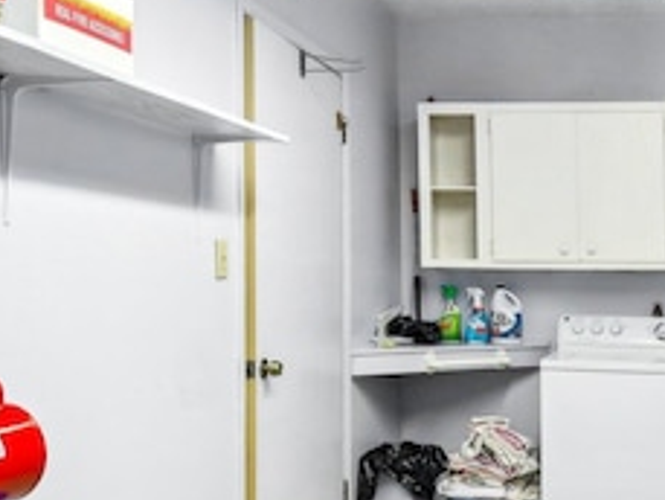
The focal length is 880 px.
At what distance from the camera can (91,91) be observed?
2.14m

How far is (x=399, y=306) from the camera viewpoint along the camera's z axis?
4.47m

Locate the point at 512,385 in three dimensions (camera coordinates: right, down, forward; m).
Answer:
(0.92, 0.69, 4.35)

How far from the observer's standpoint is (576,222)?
13.3 feet

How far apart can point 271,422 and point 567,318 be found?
156 cm

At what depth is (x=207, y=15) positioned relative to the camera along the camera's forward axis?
278 centimetres

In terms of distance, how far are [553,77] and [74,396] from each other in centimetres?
302

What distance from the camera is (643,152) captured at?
3957 millimetres

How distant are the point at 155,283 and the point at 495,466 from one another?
2158 millimetres

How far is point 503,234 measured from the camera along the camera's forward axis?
164 inches

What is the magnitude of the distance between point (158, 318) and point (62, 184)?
0.50 m

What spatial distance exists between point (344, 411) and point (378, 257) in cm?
82

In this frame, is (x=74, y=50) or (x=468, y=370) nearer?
(x=74, y=50)

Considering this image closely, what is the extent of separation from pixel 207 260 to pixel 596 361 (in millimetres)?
1728

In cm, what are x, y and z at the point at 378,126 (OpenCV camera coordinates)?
(25, -59, 433)

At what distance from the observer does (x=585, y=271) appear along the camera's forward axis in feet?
14.1

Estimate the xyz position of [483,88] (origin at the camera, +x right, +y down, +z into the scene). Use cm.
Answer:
(79, -82, 448)

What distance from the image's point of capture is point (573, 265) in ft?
13.3

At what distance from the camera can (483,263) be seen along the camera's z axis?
13.8 feet
